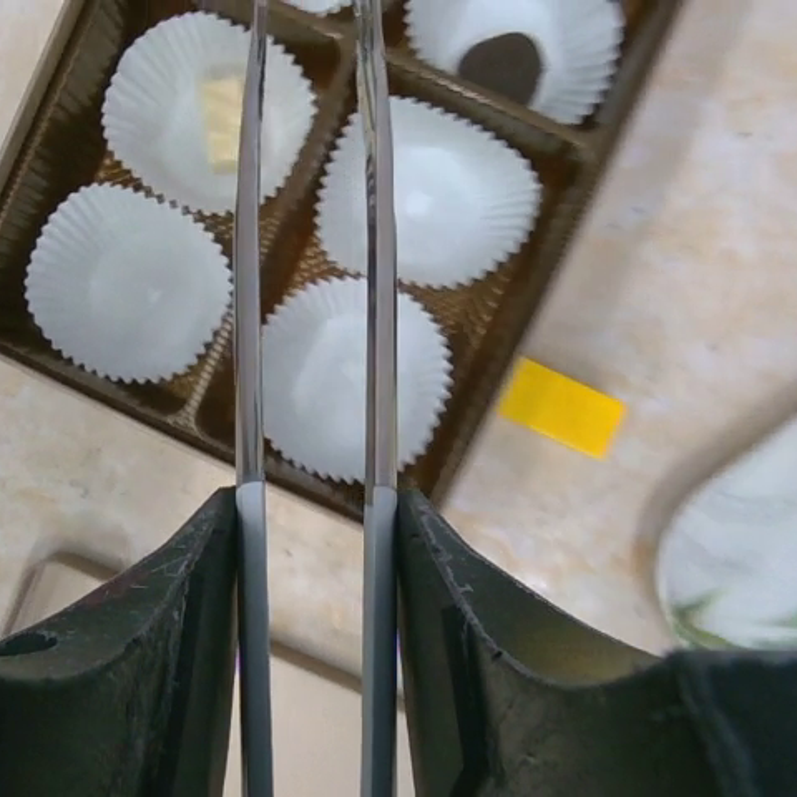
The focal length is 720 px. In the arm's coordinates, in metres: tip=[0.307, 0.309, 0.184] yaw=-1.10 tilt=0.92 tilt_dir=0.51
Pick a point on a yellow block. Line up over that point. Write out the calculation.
Yellow block: pixel (563, 407)
Spot straight below the gripper: (344, 474)
Error right in the picture ~ 0.086 m
Error up in the picture ~ 0.026 m
Picture right, in the arm's axes = (cos(yaw), sin(yaw)) = (cos(-1.10), sin(-1.10)) = (0.454, -0.891)
Picture up, in the arm's axes = (-sin(yaw), cos(yaw)) = (0.891, 0.454)
Move = error right * picture right + error up * picture up = 0.086 * (0.454, -0.891) + 0.026 * (0.891, 0.454) = (0.062, -0.065) m
Goal = tip + move = (0.307, 0.309) + (0.062, -0.065) = (0.369, 0.244) m
Distance to move = sqrt(0.062**2 + (-0.065)**2) = 0.090 m
Already lined up (within 0.02 m)? 0.090 >= 0.02, so no
